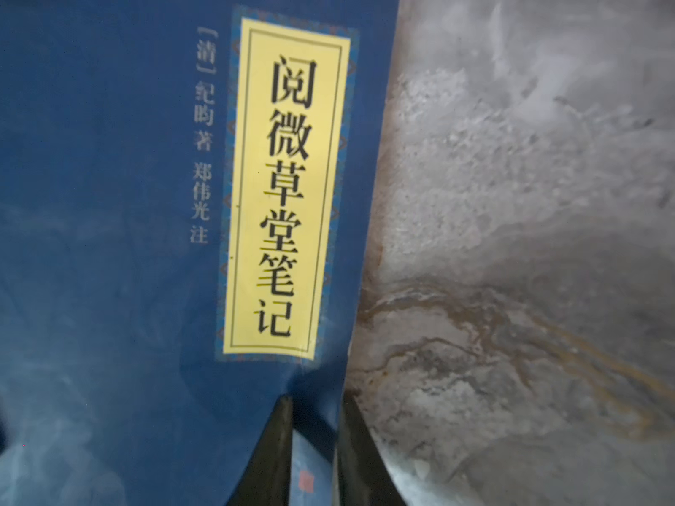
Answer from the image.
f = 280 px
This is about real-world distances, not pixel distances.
(1) How much distance lies between the spot at pixel column 442, row 301 and the spot at pixel column 269, row 18, point to point?
Solution: 3.5 in
(2) What distance is the spot at pixel column 125, row 275 from the camera at?
Solution: 3.0 in
(3) Checking: how far is the spot at pixel column 269, row 18 from my camera right now?
Solution: 2.8 in
